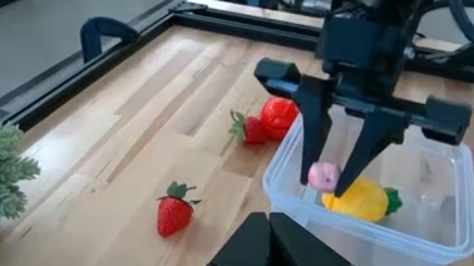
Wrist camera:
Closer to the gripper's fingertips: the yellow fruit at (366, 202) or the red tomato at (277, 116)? yellow fruit
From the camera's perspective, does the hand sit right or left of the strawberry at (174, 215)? right
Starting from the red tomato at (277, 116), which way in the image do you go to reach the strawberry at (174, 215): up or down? down
